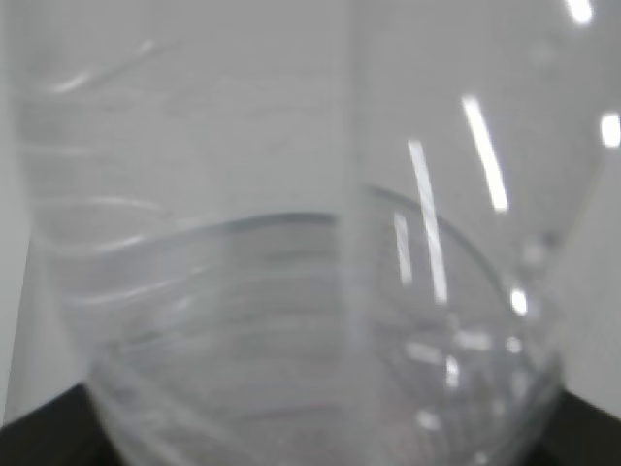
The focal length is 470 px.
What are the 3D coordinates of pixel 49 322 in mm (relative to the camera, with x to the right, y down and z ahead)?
(-237, 97, 432)

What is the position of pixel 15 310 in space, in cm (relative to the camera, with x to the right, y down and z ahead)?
(-27.1, 8.7, 43.7)

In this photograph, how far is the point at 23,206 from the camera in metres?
0.452

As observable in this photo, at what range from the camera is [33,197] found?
0.432 meters

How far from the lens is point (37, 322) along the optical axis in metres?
0.434

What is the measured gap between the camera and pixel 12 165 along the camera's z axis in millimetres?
434

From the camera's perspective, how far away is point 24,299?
440mm

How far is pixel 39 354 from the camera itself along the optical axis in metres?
0.426

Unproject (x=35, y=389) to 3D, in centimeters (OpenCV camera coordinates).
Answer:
(-24.2, 15.3, 41.9)

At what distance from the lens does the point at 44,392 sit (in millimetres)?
418

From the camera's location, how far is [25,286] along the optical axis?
0.445 m

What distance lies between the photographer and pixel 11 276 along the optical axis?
433mm
